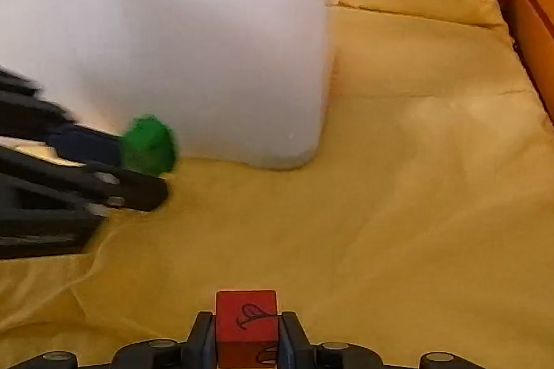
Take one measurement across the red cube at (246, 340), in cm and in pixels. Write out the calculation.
Real size ~ 2.3 cm
Edge pixels: (246, 290), (246, 368)
Size in pixels = 368 - 290 = 78 px
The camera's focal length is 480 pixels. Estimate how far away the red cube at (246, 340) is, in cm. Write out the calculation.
Depth = focal length * real size / size in pixels = 480 * 2.3 / 78 = 14.2 cm
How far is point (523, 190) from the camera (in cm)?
21.3
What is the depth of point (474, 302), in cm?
17.8
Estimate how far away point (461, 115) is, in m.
0.27
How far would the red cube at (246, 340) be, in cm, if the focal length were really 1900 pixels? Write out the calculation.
Depth = focal length * real size / size in pixels = 1900 * 2.3 / 78 = 56.0 cm
